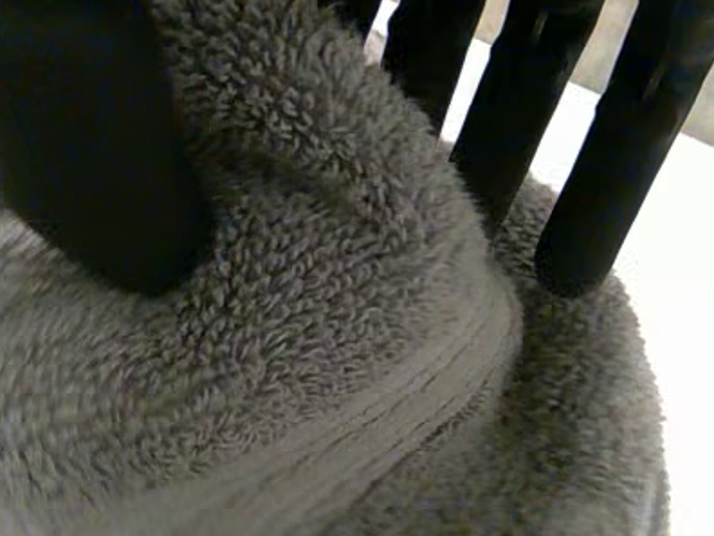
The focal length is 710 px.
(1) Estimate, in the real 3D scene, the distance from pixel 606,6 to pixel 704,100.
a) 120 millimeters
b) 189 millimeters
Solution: a) 120 millimeters
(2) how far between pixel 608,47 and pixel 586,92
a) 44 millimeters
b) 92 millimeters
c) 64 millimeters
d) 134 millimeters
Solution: a) 44 millimeters
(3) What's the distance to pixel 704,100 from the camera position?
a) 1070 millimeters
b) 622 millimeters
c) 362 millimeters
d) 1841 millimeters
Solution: b) 622 millimeters
